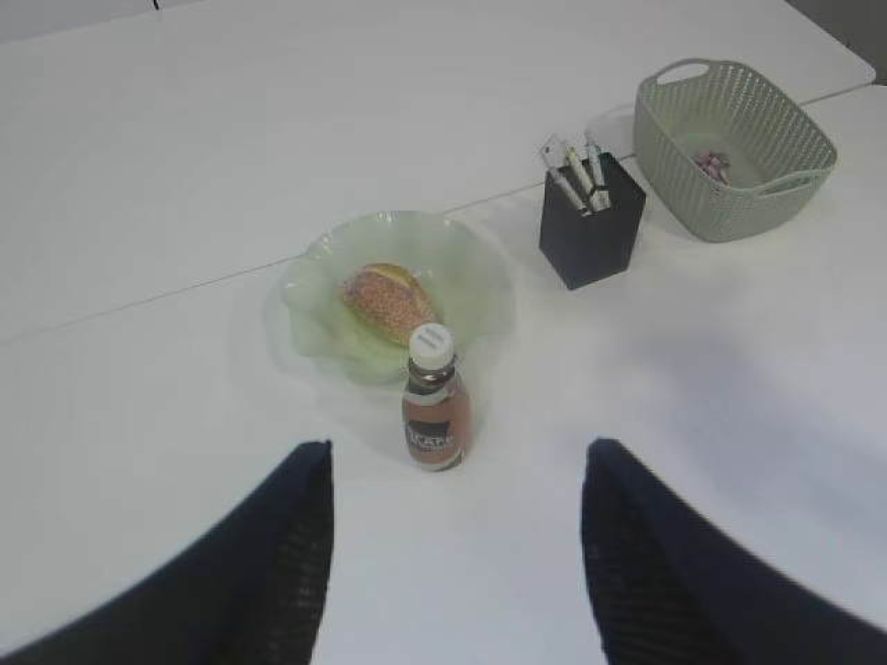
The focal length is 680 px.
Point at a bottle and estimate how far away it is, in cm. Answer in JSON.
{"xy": [435, 395], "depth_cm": 51.3}
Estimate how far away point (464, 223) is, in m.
0.787
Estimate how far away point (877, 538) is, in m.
0.550
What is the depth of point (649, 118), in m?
0.759
